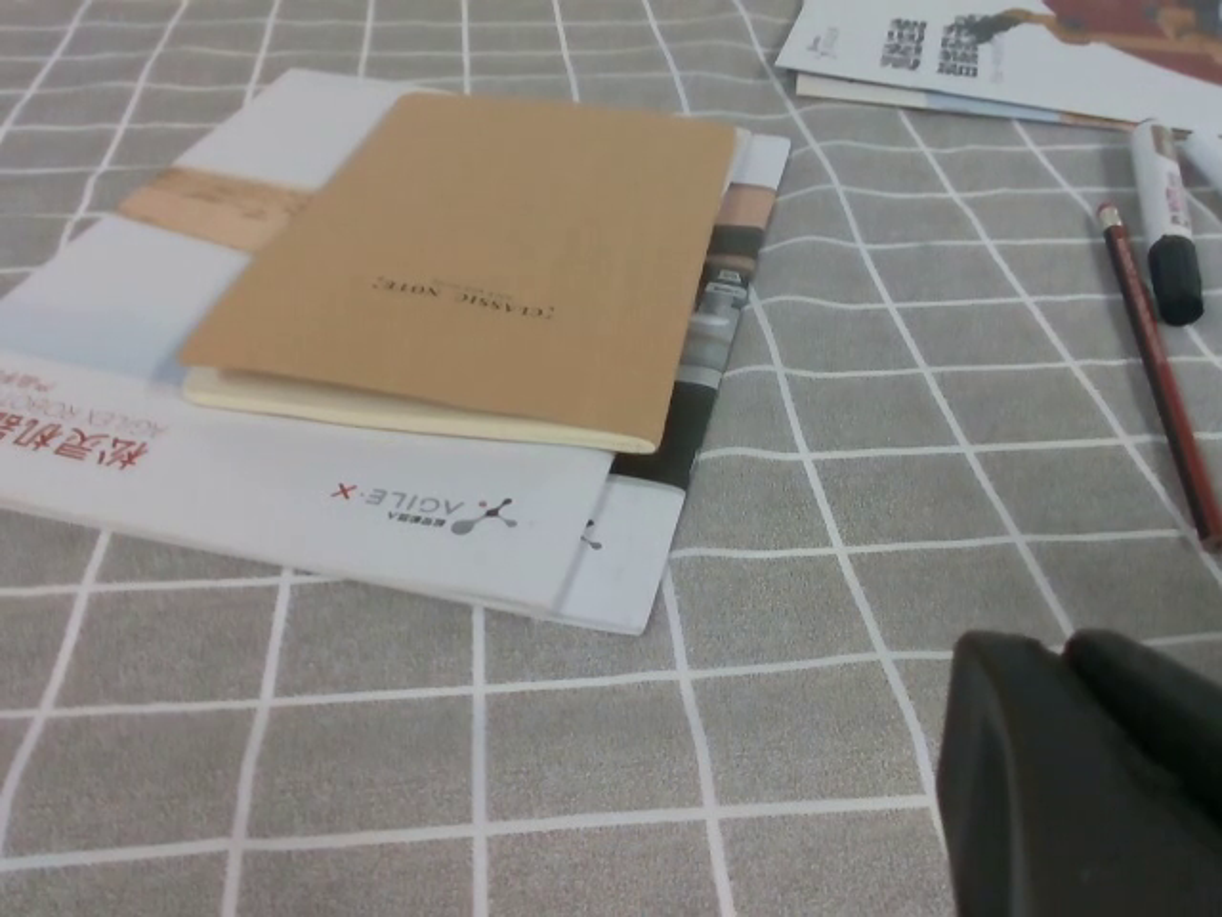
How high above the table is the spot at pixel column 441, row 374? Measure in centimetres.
1.6cm.

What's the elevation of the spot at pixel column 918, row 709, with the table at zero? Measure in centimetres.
0.0cm.

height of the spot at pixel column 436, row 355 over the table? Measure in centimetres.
1.6cm.

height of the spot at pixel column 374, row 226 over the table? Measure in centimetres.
1.6cm.

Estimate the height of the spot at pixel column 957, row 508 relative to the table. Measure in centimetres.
0.0cm.

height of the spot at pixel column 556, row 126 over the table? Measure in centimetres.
1.5cm.

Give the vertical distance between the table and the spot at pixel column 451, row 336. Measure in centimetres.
1.6cm.

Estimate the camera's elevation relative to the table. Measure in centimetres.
21.4cm.

